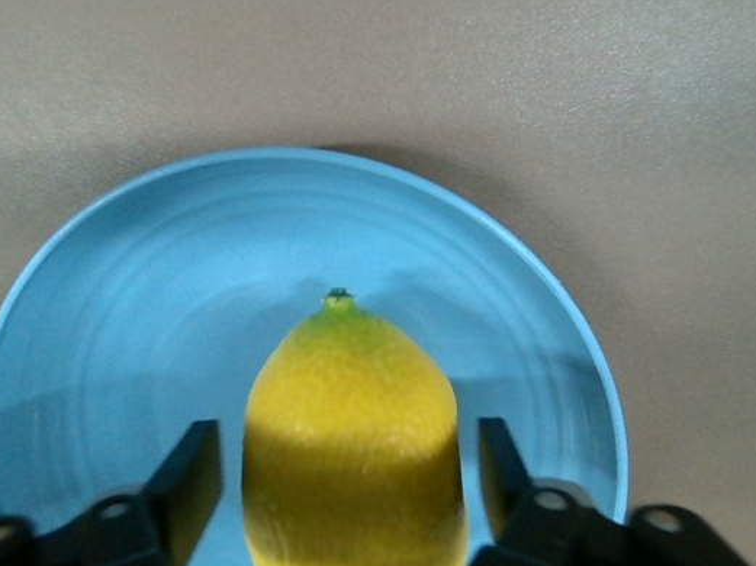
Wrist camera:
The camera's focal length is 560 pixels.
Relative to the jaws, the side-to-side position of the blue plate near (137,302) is 71 mm to the left.
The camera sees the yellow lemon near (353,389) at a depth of 136 mm.
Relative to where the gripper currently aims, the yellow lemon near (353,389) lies 3 mm to the right and 25 mm up.
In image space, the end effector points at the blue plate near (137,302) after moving up.
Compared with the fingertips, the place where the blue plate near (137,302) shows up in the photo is higher.
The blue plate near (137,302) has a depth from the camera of 185 mm.
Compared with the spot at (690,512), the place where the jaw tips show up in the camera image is higher.
